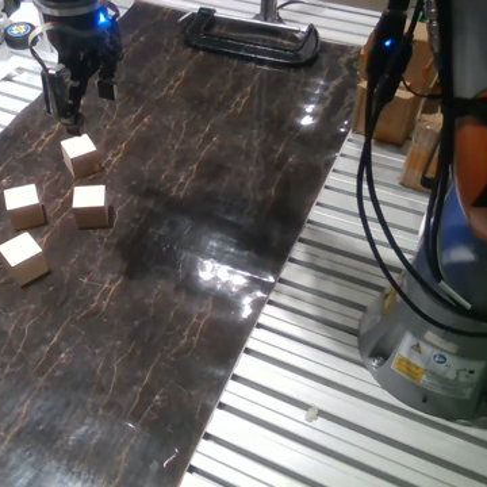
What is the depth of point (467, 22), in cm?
46.6
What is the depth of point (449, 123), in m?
0.507
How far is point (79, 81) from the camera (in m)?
0.759
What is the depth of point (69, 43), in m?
0.719
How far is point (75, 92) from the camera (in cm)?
76.3
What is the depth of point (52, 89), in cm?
74.0
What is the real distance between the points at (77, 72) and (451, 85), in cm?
43.3
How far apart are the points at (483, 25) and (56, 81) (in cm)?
45.3
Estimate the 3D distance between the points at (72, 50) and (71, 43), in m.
0.009
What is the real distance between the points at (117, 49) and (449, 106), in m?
0.457
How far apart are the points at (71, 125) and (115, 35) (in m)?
0.132
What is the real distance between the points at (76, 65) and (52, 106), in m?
0.057
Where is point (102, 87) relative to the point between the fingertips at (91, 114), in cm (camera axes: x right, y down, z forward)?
1.3, -4.1, 1.6
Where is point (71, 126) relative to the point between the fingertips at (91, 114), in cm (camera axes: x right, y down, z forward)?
-1.9, 2.6, -4.9
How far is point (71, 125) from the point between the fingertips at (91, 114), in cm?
5.9
